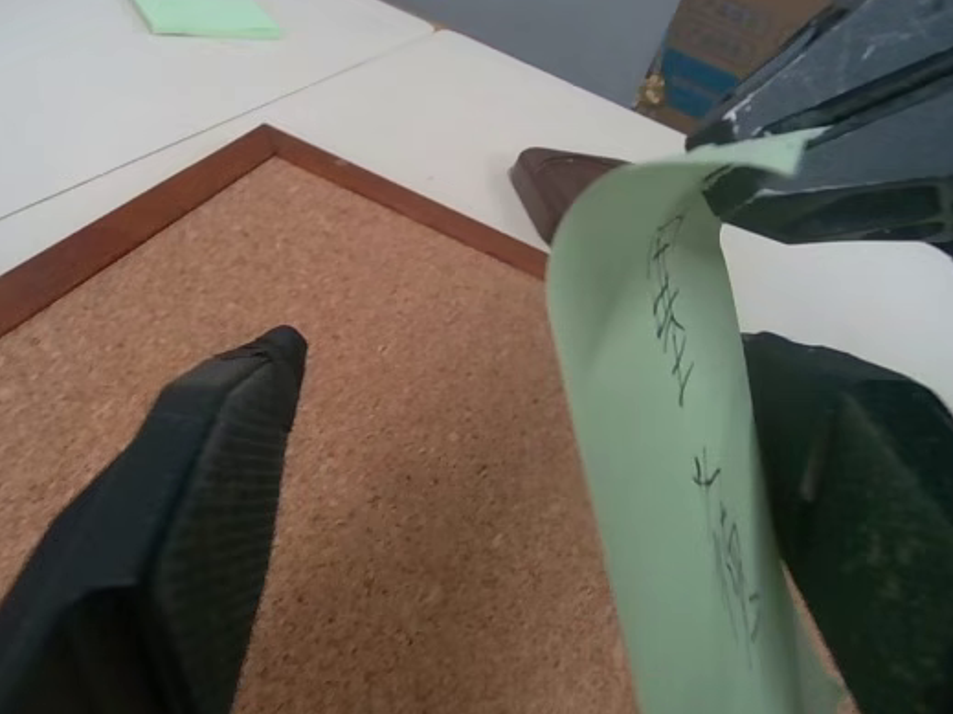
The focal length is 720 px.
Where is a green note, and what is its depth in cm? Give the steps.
Position in the image: (195, 15)
Opposite edges: (139, 10), (271, 19)
Apparent size = √((271 − 139)² + (19 − 10)²) = 132 px
True size ≈ 8.0 cm
Distance from the camera = focal length × true size / apparent size = 720 × 8.0 / 132 = 43.6 cm
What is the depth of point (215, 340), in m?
0.221
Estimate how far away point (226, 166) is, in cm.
29.3
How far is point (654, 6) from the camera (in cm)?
71.7
